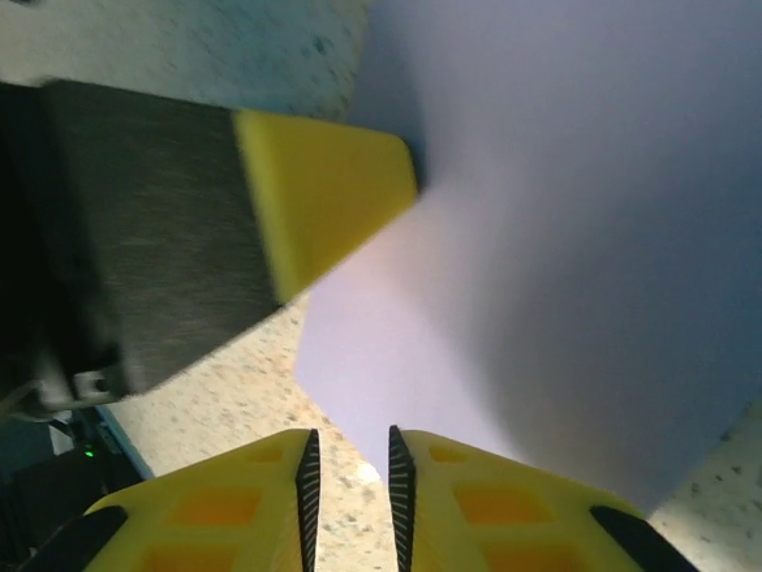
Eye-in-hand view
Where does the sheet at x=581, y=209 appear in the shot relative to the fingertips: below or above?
above
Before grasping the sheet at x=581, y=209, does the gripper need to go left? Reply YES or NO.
NO
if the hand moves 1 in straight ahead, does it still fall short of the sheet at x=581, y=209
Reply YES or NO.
NO
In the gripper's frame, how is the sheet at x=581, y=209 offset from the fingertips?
right by 1.5 in, up by 1.7 in and forward by 0.6 in
